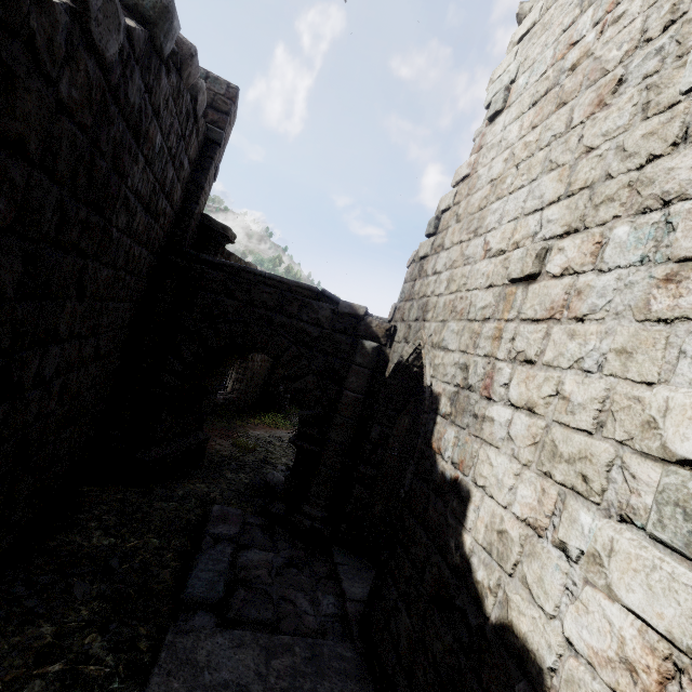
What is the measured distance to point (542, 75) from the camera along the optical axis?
448 cm

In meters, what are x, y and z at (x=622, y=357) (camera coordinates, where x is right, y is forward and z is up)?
(1.87, 2.34, -0.08)

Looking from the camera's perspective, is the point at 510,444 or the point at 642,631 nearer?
the point at 642,631

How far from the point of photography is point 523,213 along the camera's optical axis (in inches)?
155

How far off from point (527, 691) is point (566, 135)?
4801 mm

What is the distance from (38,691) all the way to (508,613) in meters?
4.04

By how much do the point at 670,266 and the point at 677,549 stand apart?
5.44ft

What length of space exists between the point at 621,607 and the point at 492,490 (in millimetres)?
1211

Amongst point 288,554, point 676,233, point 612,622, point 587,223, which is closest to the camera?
point 612,622

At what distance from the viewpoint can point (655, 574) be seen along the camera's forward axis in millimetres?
1776

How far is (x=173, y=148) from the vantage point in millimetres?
5371

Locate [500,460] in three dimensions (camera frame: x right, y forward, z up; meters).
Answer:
(1.39, 3.12, -1.03)

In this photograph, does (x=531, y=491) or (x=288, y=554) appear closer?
(x=531, y=491)

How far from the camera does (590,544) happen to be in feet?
6.92

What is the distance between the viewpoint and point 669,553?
1.79m

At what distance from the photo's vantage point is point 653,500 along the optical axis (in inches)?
74.5

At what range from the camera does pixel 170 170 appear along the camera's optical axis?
560 centimetres

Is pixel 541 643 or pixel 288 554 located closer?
pixel 541 643

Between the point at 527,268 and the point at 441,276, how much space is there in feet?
7.09

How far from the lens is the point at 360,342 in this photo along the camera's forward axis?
668cm

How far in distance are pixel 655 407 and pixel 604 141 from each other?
8.19 feet

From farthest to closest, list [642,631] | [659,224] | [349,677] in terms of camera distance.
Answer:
[349,677] > [659,224] > [642,631]

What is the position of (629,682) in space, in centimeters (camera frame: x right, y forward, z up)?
(146, 178, -174)
